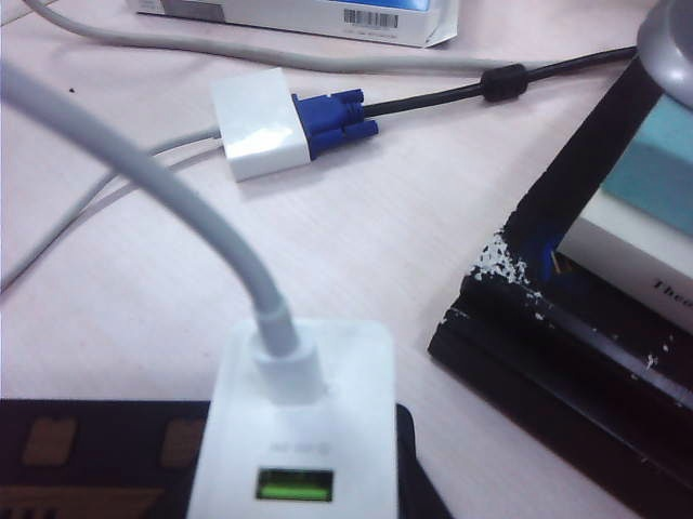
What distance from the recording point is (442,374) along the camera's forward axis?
19.1 cm

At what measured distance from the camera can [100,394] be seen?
19.1 centimetres

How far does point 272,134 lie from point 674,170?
168 mm

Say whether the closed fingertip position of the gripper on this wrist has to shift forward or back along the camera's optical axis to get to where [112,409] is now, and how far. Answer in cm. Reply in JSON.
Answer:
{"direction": "forward", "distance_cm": 6.0}

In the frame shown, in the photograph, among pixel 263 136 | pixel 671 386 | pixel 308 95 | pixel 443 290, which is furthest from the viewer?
pixel 308 95

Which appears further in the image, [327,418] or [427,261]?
[427,261]

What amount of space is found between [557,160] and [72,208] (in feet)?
0.70

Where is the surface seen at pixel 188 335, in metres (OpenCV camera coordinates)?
(-0.067, 0.032, 0.202)

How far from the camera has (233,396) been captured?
8.8 centimetres

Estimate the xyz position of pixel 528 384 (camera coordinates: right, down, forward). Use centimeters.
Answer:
(5.8, 4.2, 16.4)

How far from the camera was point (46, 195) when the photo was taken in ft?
0.79

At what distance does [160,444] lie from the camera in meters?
0.15

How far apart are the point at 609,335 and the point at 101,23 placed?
0.33 metres

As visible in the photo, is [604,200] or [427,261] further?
[427,261]

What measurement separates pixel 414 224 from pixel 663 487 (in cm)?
13.3

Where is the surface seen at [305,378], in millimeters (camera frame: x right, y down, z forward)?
(-8, 21, 85)

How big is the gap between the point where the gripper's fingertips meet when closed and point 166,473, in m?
0.07

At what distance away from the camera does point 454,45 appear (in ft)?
0.95

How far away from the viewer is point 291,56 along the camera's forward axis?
28.0 centimetres

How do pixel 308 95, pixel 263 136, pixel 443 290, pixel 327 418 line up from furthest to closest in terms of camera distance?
1. pixel 308 95
2. pixel 263 136
3. pixel 443 290
4. pixel 327 418

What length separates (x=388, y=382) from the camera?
9.1 cm

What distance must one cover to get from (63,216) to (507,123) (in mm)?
222

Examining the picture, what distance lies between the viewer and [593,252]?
149 millimetres

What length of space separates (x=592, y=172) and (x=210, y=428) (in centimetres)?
15.5

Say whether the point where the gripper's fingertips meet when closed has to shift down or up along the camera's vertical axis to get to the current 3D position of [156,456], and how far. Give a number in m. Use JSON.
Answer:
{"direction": "down", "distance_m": 0.023}

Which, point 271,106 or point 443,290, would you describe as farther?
point 271,106

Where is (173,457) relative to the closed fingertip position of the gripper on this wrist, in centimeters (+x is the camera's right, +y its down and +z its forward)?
(-4.5, 2.3, 5.3)
